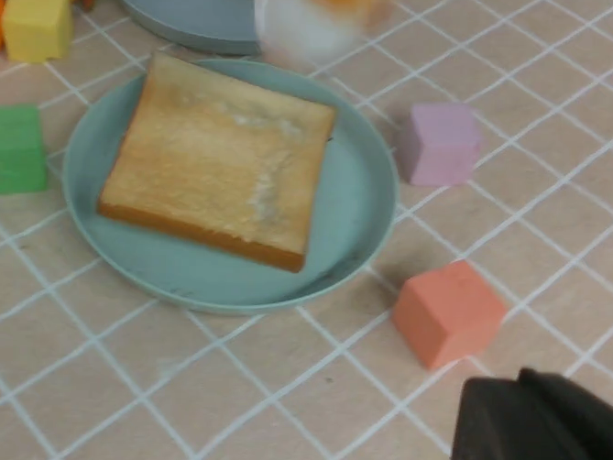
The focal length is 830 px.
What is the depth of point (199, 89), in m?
0.480
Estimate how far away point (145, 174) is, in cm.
44.2
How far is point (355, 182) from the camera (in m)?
0.485
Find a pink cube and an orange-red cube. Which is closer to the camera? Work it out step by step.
Pink cube: at (439, 137), depth ≈ 47.2 cm
Orange-red cube: at (447, 312), depth ≈ 38.9 cm
Depths: 38.9 < 47.2
Closer: orange-red cube
